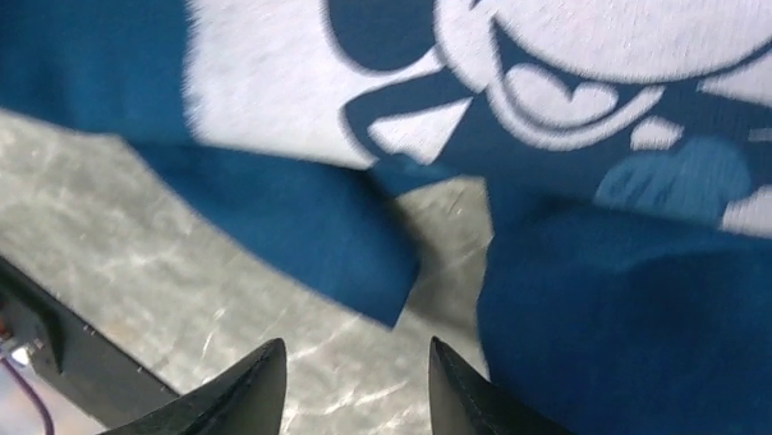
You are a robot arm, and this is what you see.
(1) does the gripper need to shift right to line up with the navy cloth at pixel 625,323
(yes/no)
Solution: yes
